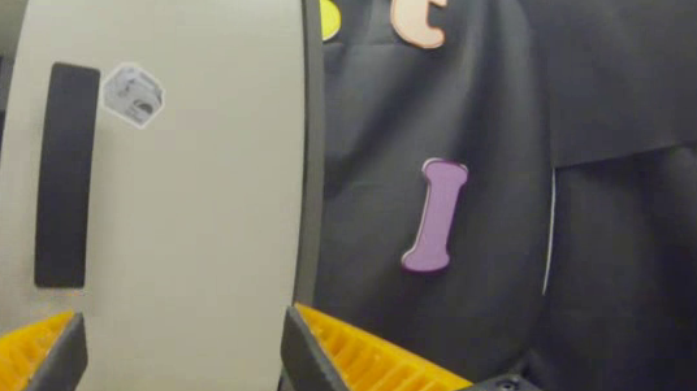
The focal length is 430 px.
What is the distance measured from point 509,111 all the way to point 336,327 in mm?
1388

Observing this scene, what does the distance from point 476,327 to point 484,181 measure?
513 mm

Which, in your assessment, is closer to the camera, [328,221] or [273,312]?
[273,312]

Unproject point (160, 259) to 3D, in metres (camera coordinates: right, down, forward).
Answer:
(-0.167, 0.070, 0.351)

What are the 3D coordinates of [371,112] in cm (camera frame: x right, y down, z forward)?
(7.2, -25.7, 116.4)

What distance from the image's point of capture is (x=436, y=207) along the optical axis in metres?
1.225

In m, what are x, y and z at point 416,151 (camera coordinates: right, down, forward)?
(0.206, -0.138, 1.223)

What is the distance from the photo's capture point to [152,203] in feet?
1.127

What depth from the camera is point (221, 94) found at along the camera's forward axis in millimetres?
385

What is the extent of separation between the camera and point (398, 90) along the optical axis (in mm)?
1214

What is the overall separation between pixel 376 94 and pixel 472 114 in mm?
361

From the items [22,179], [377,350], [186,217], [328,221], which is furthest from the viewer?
[328,221]

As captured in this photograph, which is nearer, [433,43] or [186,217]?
[186,217]

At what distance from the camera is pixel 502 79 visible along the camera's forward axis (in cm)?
137.9

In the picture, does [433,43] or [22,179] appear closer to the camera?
[22,179]

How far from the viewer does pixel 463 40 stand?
54.81 inches

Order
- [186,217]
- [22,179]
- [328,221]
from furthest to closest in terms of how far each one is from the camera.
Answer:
[328,221], [186,217], [22,179]

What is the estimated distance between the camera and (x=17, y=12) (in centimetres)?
42.2

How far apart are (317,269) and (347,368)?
98.5cm

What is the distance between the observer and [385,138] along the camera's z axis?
1.193m

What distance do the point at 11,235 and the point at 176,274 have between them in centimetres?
15.8

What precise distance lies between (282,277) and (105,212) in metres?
0.200

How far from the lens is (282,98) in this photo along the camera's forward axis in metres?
0.428
